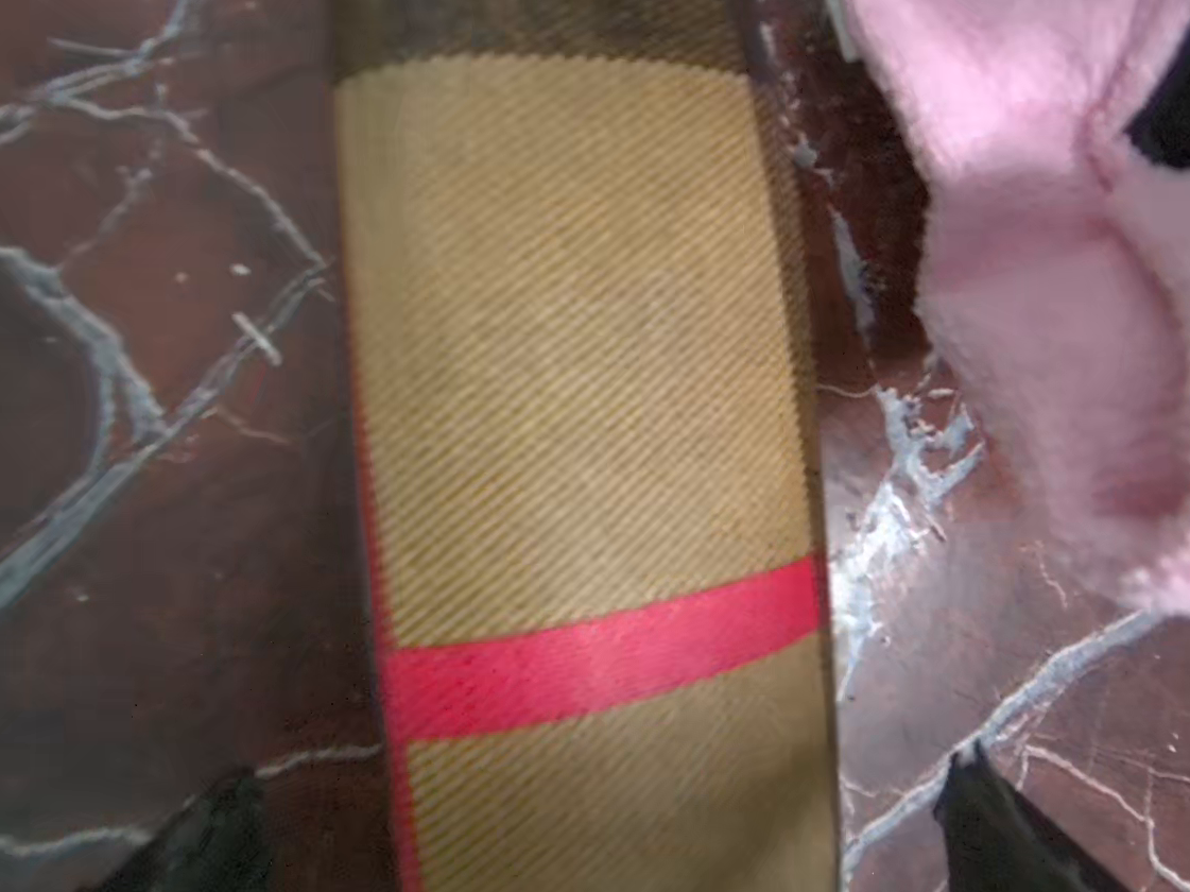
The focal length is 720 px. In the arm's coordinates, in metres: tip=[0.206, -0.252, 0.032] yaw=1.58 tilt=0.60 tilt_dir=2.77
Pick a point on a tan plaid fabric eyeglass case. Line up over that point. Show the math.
Tan plaid fabric eyeglass case: at (581, 421)
Where the gripper would land: (573, 732)
Offset right in the image ≈ -0.007 m
Offset up in the image ≈ 0.046 m
Image right, in the arm's axes = (cos(yaw), sin(yaw)) = (cos(1.58), sin(1.58)) = (-0.009, 1.000)
Image up, in the arm's axes = (-sin(yaw), cos(yaw)) = (-1.000, -0.009)
Move = offset right × image right + offset up × image up = -0.007 × (-0.009, 1.000) + 0.046 × (-1.000, -0.009) = (-0.046, -0.007) m
Goal = tip + move = (0.206, -0.252) + (-0.046, -0.007) = (0.160, -0.259) m
Length of the move = √((-0.046)² + (-0.007)²) = 0.047 m
Lined up before moving (within 0.02 m)? 0.047 ≥ 0.02, so no
